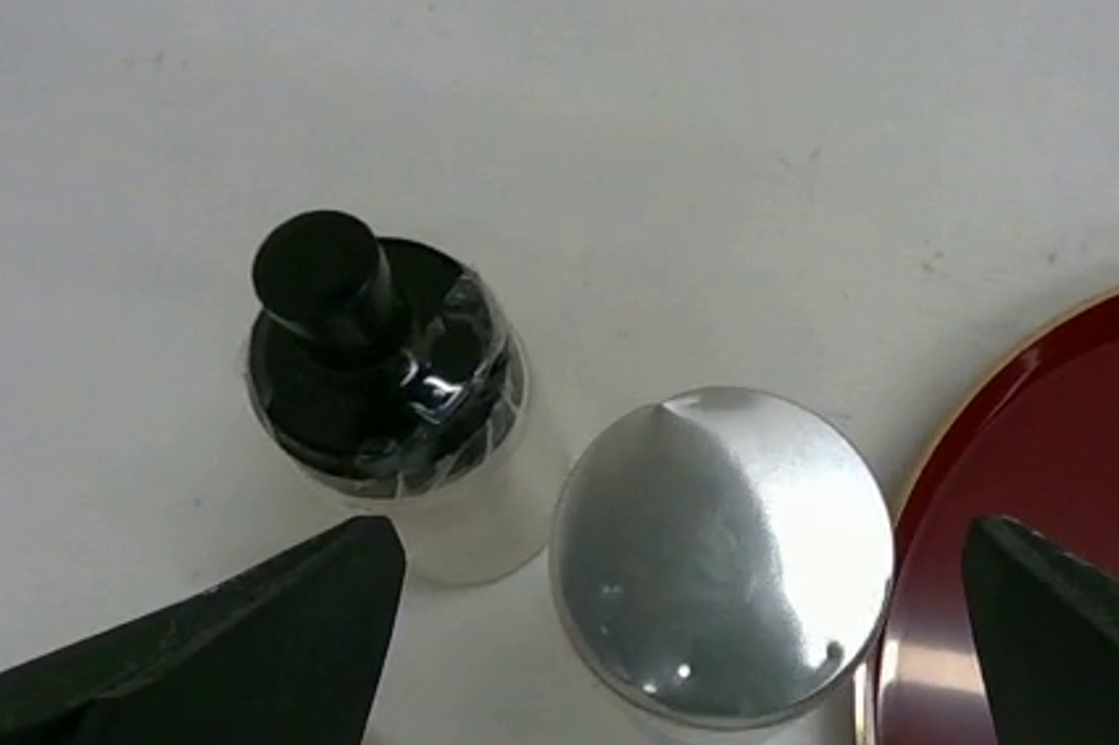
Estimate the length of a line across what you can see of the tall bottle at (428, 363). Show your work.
Actual span ≈ 5.8 cm
Opposite edges: (322, 489), (489, 293)
Apparent span = √((489 - 322)² + (489 - 293)²) = 257 px
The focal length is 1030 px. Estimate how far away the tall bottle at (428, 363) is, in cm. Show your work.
Distance from the camera = focal length × actual span / apparent span = 1030 × 5.8 / 257 = 23.2 cm
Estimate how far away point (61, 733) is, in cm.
7.7
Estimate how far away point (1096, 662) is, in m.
0.097
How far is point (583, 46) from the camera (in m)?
0.389
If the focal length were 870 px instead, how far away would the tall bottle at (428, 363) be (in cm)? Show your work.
Distance from the camera = focal length × actual span / apparent span = 870 × 5.8 / 257 = 19.6 cm
